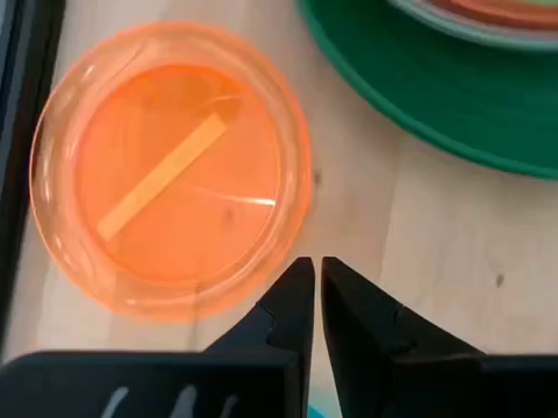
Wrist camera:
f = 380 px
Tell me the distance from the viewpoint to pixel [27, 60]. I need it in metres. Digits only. 0.208
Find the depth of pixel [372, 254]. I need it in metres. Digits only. 0.184
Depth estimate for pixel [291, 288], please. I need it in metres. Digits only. 0.081
